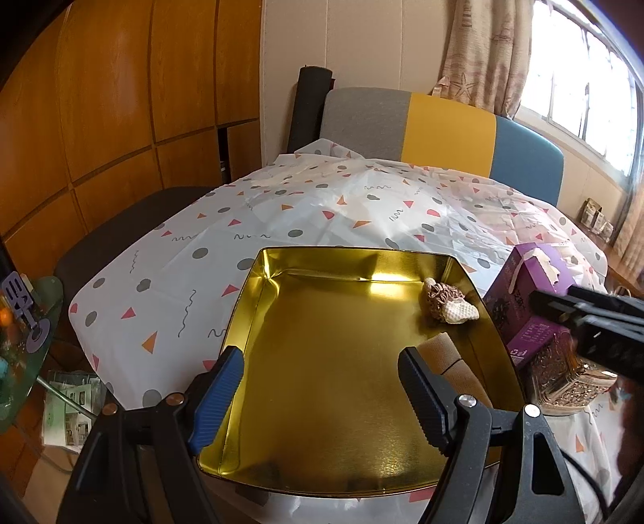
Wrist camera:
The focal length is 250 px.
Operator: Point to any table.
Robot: (282, 210)
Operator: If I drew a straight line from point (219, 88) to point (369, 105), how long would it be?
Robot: 733 mm
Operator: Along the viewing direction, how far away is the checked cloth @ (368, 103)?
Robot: not in this picture
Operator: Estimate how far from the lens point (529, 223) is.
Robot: 516 mm
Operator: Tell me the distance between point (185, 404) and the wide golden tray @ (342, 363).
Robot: 202 mm
